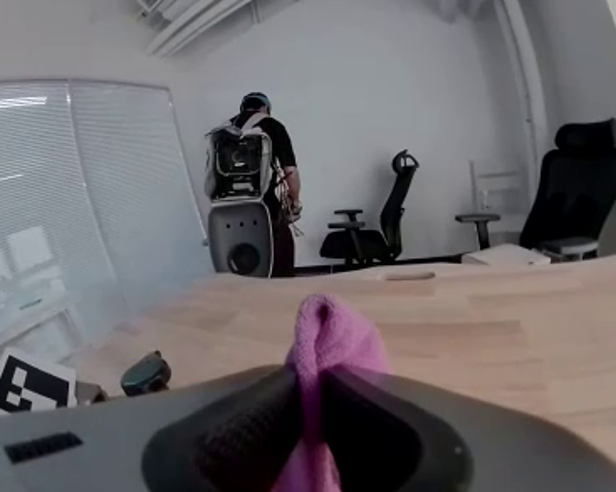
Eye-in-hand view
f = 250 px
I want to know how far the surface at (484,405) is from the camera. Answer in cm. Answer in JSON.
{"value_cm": 6}
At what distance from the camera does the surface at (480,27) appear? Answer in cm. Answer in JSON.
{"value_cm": 128}
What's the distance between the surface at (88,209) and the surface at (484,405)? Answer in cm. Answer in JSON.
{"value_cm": 245}
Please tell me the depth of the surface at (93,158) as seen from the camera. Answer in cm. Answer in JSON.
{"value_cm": 169}
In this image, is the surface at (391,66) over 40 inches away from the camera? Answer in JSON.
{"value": true}
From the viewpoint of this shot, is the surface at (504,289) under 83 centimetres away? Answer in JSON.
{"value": true}
